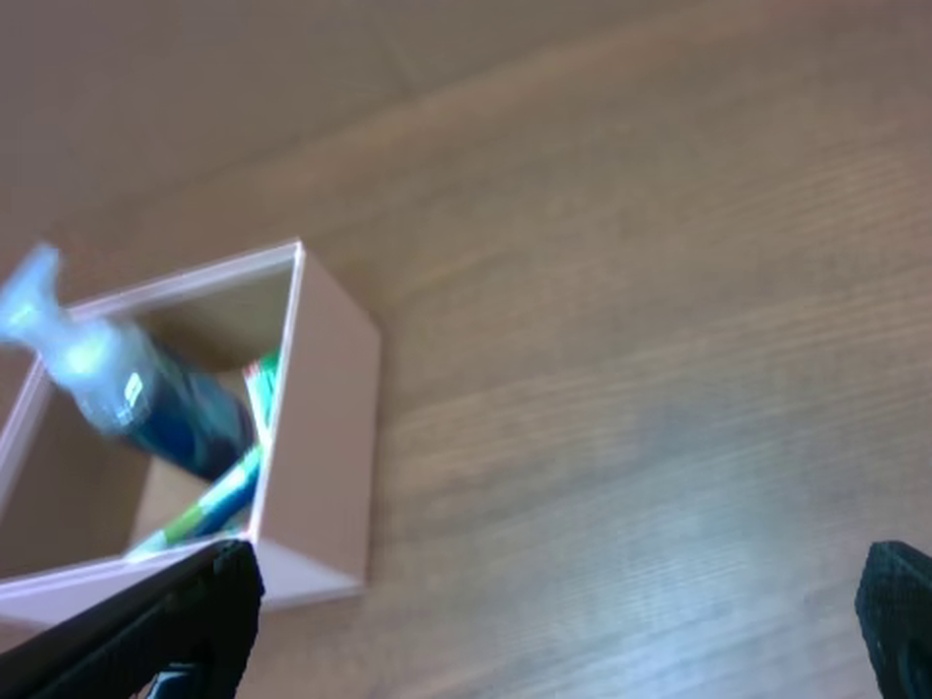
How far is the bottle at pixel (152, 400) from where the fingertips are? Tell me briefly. Looks like 14.2 inches.
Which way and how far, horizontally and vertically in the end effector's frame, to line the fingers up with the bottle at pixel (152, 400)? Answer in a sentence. Move the gripper 9.3 inches to the left and 4.4 inches down.
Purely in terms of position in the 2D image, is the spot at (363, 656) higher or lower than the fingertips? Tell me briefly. The spot at (363, 656) is lower in the 2D image.
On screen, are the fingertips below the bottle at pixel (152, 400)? Yes.
